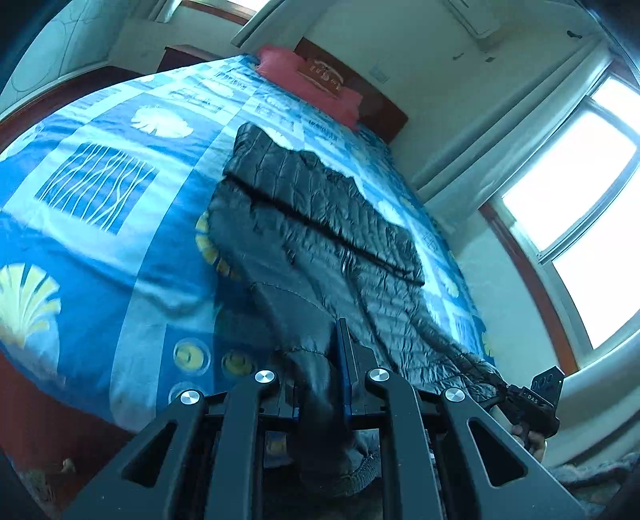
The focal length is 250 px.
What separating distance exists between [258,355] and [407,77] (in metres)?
2.236

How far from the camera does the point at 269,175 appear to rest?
1.254 ft

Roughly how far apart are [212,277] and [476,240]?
114.3cm

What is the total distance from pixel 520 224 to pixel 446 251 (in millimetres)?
428

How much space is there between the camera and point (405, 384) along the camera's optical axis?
0.240 ft

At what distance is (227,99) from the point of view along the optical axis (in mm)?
602

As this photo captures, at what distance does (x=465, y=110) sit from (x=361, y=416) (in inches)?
74.06

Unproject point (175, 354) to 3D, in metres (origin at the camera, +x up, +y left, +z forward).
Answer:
(-0.081, 0.138, 0.189)

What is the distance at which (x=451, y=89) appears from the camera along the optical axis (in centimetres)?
139.0

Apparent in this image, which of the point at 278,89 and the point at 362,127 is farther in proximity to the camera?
the point at 362,127

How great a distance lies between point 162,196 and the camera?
0.903 ft

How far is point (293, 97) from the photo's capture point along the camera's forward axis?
1145 mm

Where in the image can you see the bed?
(100,223)

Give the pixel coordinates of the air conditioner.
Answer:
[475, 17]

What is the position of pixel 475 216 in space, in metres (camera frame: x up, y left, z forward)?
(0.262, -0.766, 1.041)

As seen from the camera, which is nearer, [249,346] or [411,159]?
[249,346]

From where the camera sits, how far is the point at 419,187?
1.293 meters

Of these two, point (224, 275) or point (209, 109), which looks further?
point (209, 109)

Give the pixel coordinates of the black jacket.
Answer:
(320, 208)

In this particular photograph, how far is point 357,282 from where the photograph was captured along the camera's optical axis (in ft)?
1.311
